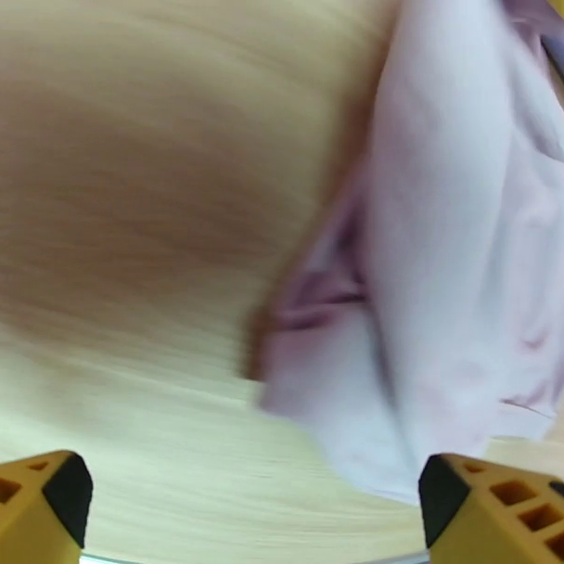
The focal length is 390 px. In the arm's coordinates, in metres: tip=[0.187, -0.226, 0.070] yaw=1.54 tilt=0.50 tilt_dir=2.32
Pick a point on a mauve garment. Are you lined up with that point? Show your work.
Mauve garment: pixel (484, 353)
Going straight down, the gripper lands at: (196, 392)
Offset right in the picture ≈ 0.177 m
Offset up in the picture ≈ -0.007 m (measured parallel to the ground, though from here the point appears above the landing spot)
Picture right, in the arm's axes = (cos(yaw), sin(yaw)) = (cos(1.54), sin(1.54)) = (0.031, 1.000)
Picture up, in the arm's axes = (-sin(yaw), cos(yaw)) = (-1.000, 0.031)
Move = offset right × picture right + offset up × picture up = 0.177 × (0.031, 1.000) + (-0.007) × (-1.000, 0.031) = (0.012, 0.177) m
New position = tip + move = (0.187, -0.226) + (0.012, 0.177) = (0.199, -0.049) m
Distance to move = √(0.012² + 0.177²) = 0.177 m
Lined up (within 0.02 m)? 0.177 ≥ 0.02, so no
